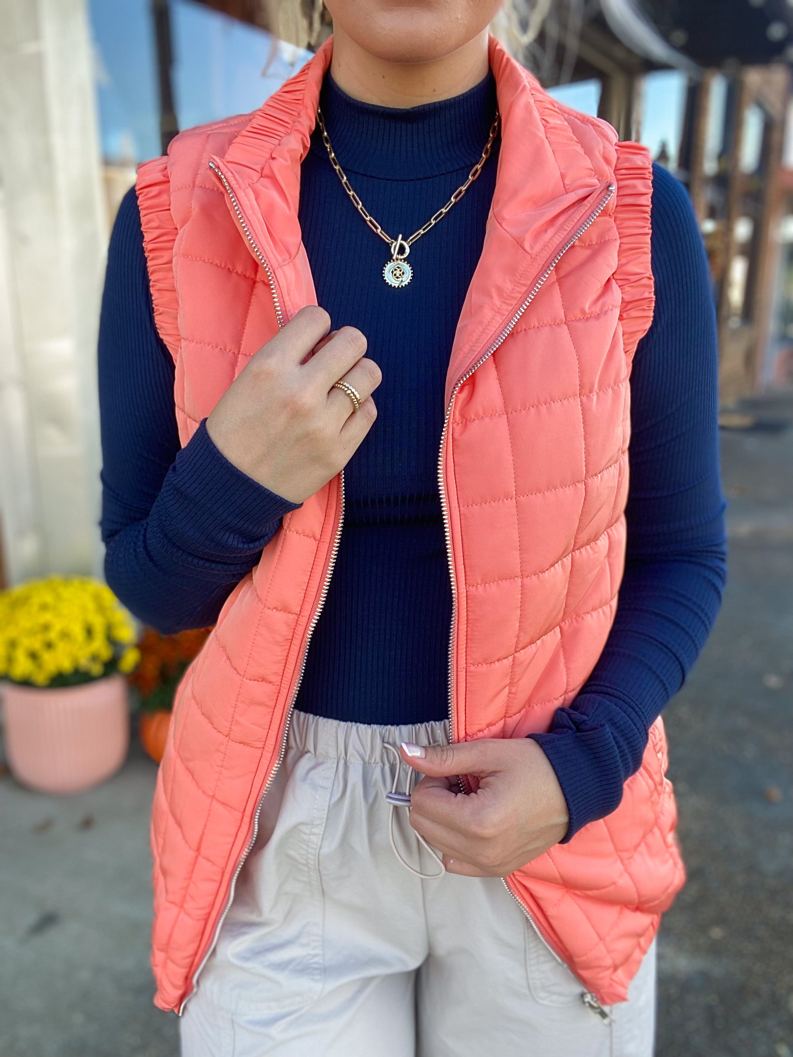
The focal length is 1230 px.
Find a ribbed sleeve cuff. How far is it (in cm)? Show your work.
Pixel: (219, 503)
Edges: (176, 459), (261, 548)
Size in pixels = sqrt((261 - 176)^2 + (548 - 459)^2) = 123 px
Physical size: about 8.3 cm
Distance = focal length * physical size / size in pixels = 1230 * 8.3 / 123 = 83.0 cm
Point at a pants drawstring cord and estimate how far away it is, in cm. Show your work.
Pixel: (405, 802)
Edges: (384, 743), (425, 879)
Size in pixels = sqrt((425 - 384)^2 + (879 - 743)^2) = 142 px
Physical size: about 10.2 cm
Distance = focal length * physical size / size in pixels = 1230 * 10.2 / 142 = 88.4 cm
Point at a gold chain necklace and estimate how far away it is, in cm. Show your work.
Pixel: (403, 245)
Edges: (371, 228), (496, 135)
Size in pixels = sqrt((496 - 371)^2 + (228 - 135)^2) = 156 px
Physical size: about 11.5 cm
Distance = focal length * physical size / size in pixels = 1230 * 11.5 / 156 = 90.7 cm
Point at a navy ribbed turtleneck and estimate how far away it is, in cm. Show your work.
Pixel: (395, 462)
Edges: (115, 224), (692, 658)
Size in pixels = sqrt((692 - 115)^2 + (658 - 224)^2) = 722 px
Physical size: about 53.9 cm
Distance = focal length * physical size / size in pixels = 1230 * 53.9 / 722 = 91.8 cm
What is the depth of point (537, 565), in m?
0.863
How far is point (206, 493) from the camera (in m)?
0.826
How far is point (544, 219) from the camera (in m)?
0.840
